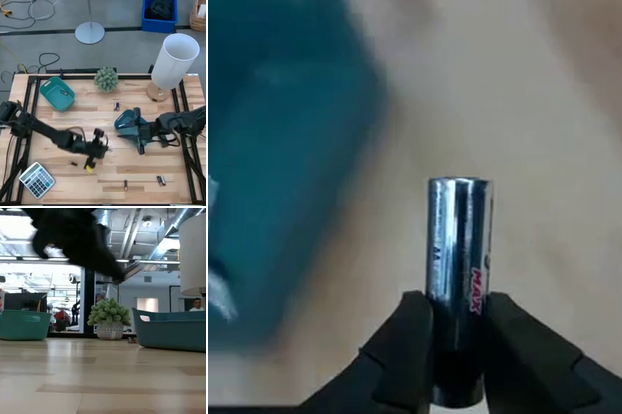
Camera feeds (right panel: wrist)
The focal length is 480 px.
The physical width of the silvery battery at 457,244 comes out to 1.3 cm.
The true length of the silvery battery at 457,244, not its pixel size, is 4.7 cm.
